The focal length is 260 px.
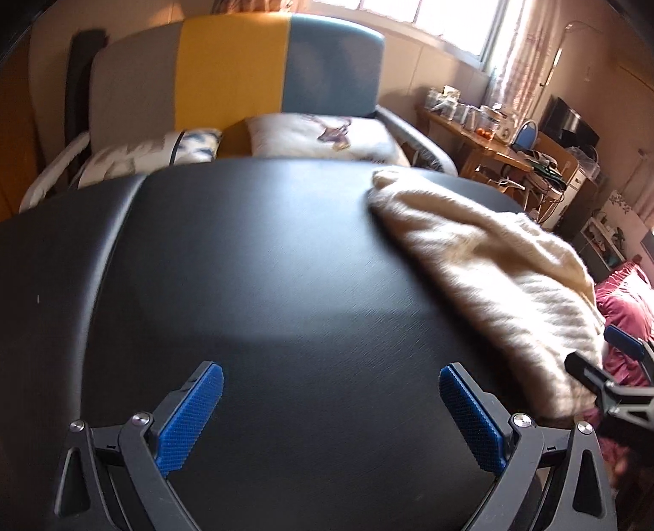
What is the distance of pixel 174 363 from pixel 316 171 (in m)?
0.35

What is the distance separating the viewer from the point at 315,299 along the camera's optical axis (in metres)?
0.25

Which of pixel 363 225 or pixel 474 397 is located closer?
pixel 474 397

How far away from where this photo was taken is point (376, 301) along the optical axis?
0.840ft

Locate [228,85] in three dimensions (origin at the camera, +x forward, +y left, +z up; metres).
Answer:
(0.691, 0.335, 0.624)

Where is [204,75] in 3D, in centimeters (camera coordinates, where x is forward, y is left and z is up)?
(63.8, 41.4, 65.5)

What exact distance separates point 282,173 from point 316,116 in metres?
0.54

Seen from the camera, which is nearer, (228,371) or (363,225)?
(228,371)

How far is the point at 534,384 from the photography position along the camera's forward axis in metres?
0.18

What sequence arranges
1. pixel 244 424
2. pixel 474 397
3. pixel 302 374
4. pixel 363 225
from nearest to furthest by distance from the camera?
pixel 474 397 → pixel 244 424 → pixel 302 374 → pixel 363 225

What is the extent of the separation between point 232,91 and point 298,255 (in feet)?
2.59

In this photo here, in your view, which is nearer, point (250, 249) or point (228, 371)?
point (228, 371)

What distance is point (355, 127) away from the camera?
0.79 meters

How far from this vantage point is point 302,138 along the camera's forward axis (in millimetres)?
711

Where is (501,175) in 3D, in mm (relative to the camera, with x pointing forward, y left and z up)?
(1180, -984, 532)

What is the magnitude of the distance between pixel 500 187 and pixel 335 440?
4.353ft

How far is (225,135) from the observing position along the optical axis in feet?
2.65

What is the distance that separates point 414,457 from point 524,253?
30.2 centimetres

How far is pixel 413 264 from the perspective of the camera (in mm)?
303

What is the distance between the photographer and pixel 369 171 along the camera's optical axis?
0.45m

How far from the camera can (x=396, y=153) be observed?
31.63 inches

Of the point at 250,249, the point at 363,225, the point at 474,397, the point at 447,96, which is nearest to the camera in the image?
the point at 474,397

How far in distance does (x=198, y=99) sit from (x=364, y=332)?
918 millimetres
